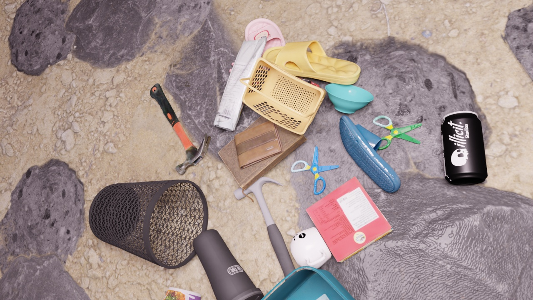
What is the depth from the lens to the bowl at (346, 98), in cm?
95.9
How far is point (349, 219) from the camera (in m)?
0.863
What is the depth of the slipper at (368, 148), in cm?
89.2
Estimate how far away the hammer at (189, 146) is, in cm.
117.1
